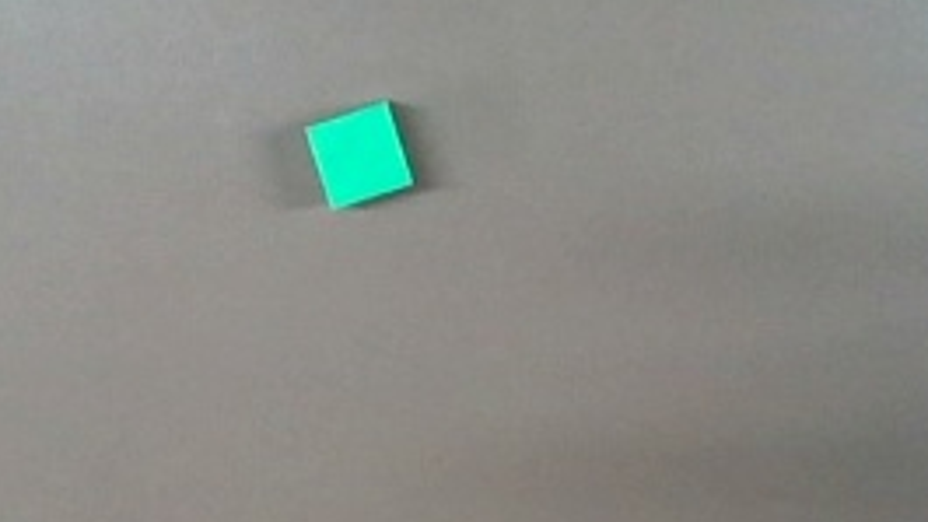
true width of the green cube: 3.8 cm
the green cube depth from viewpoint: 54.6 cm
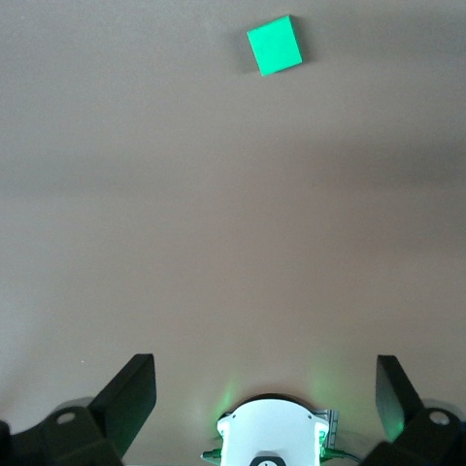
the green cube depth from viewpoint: 29.5 cm
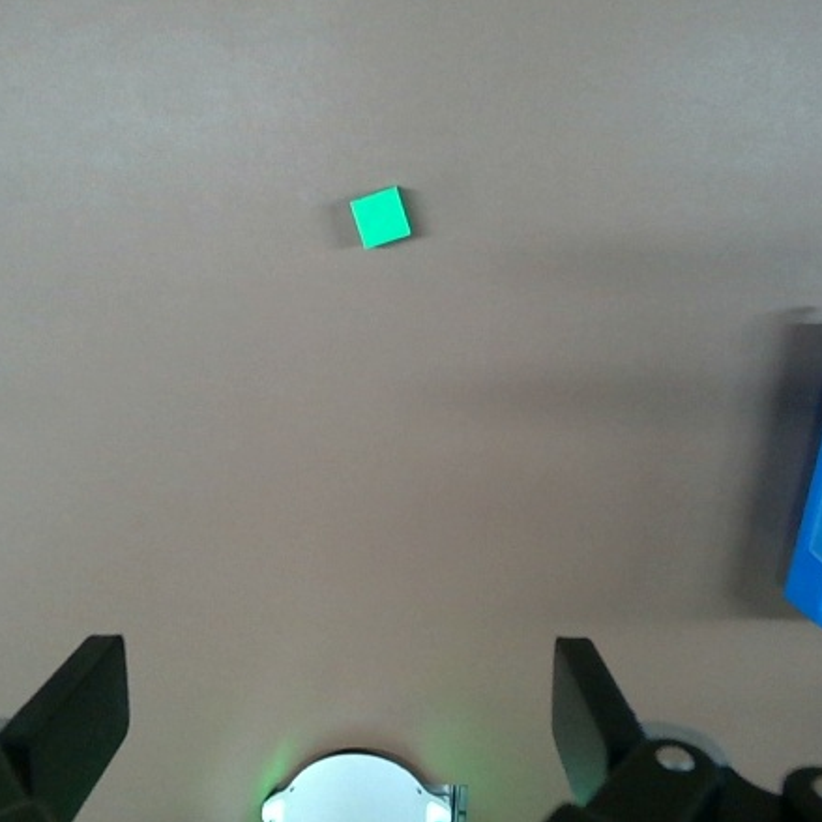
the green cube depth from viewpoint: 51.2 cm
